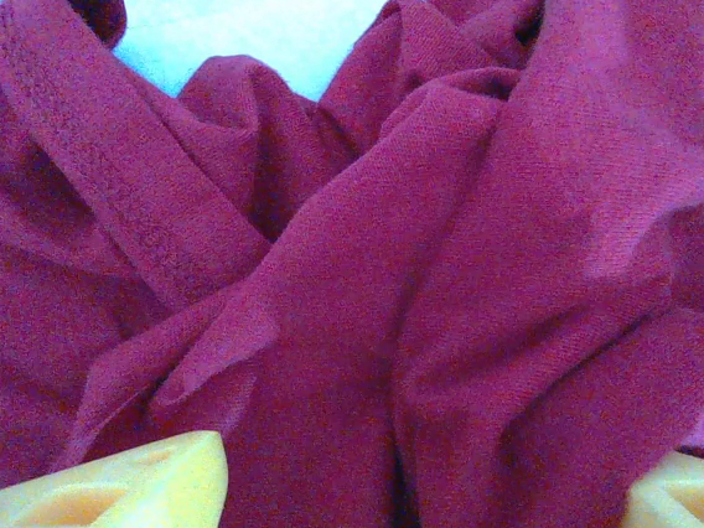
[request] Tell me the distance from the camera to the red cloth located at (x=450, y=290).
Options: 17.9 cm | 9.4 cm | 64.5 cm | 34.0 cm
[reply] 9.4 cm
[request] State whether the red cloth located at (x=450, y=290) appears left or right of the gripper.
Options: left | right
[reply] right
[request] wrist cam: the red cloth located at (x=450, y=290) above or below the jaws' center line, how far
Options: down 2.8 cm | up 2.8 cm
[reply] up 2.8 cm
